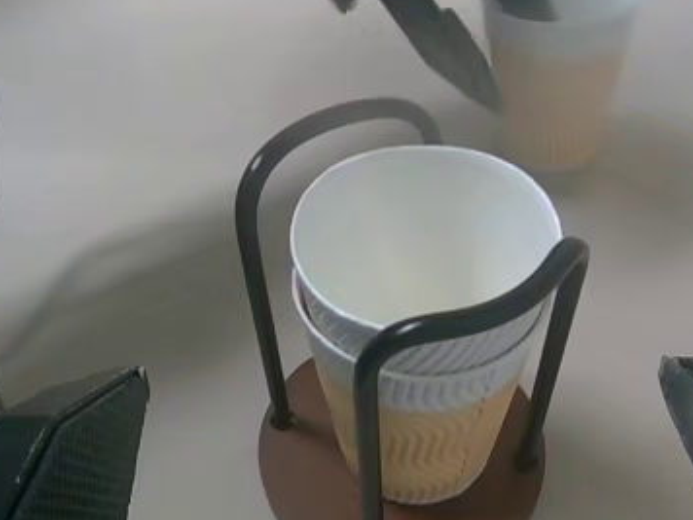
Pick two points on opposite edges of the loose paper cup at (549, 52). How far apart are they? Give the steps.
Actual size ≈ 6.4 cm
Edge pixels: (485, 34), (618, 73)
Size in pixels = √((618 - 485)² + (73 - 34)²) = 139 px
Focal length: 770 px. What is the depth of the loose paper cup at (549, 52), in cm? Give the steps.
Distance = focal length × actual size / size in pixels = 770 × 6.4 / 139 = 35.5 cm
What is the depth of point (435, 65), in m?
0.353
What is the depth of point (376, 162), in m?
0.224
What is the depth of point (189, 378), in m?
0.318
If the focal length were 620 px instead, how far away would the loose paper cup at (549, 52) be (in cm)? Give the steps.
Distance = focal length × actual size / size in pixels = 620 × 6.4 / 139 = 28.5 cm
